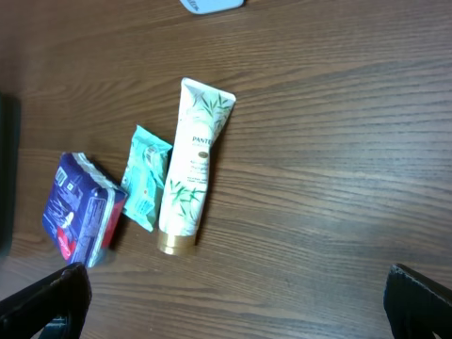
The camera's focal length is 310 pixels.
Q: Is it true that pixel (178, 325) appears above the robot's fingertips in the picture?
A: No.
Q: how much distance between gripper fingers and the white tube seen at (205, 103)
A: About 29.7 cm straight-line.
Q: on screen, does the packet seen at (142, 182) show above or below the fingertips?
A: The packet seen at (142, 182) appears above the fingertips in the camera image.
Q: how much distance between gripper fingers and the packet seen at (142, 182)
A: About 35.6 cm straight-line.
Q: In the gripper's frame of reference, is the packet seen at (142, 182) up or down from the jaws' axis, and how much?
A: Go 12.4 cm down.
